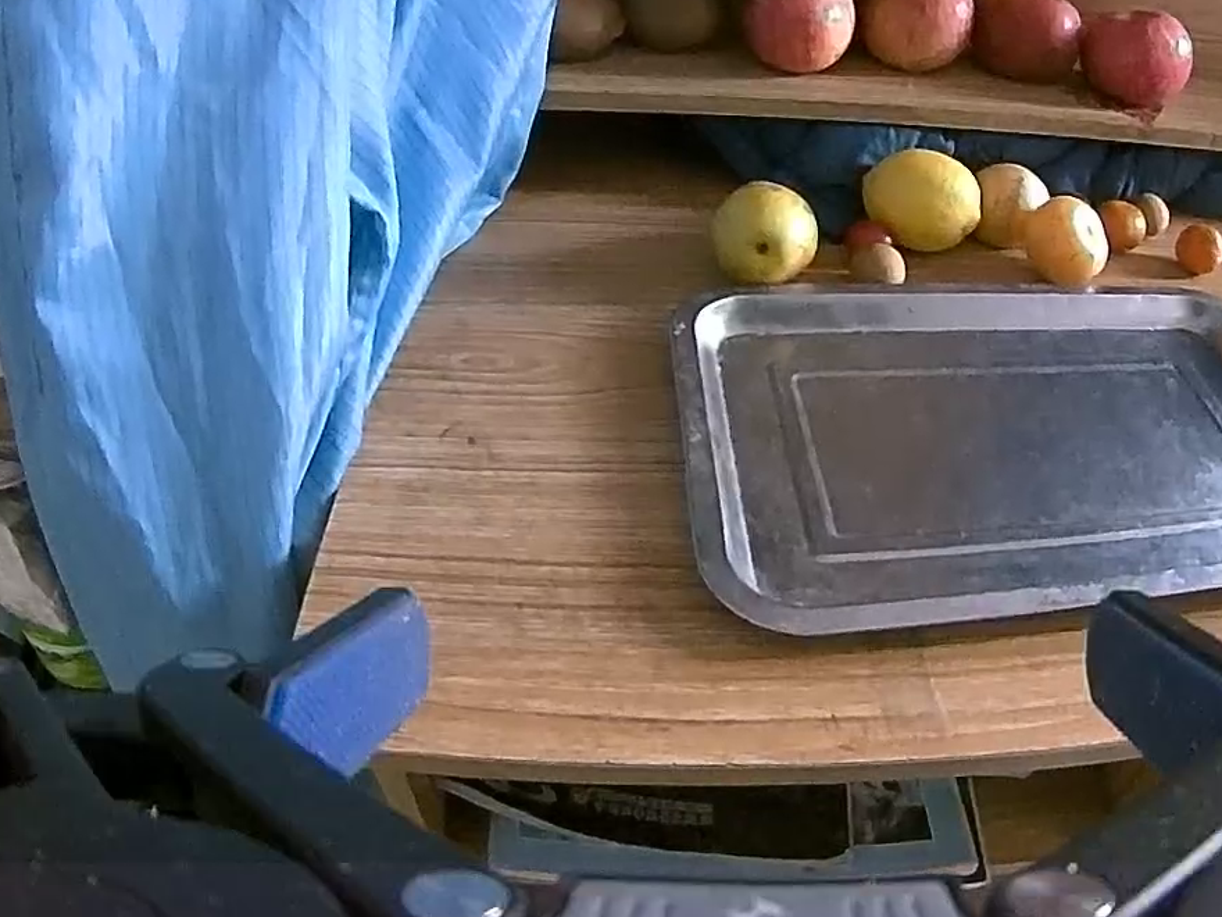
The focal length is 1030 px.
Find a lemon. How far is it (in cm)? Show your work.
Location: (922, 196)
Endpoints: (883, 160), (966, 235)
Apparent span = sqrt((966 - 883)**2 + (235 - 160)**2) = 112 px
True span ~ 6.0 cm
Distance from the camera = focal length * true span / apparent span = 1030 * 6.0 / 112 = 55.2 cm
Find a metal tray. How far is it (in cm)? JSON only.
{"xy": [960, 453], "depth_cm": 42.4}
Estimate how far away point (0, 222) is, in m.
0.286
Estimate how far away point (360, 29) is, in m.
0.354
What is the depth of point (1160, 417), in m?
0.452
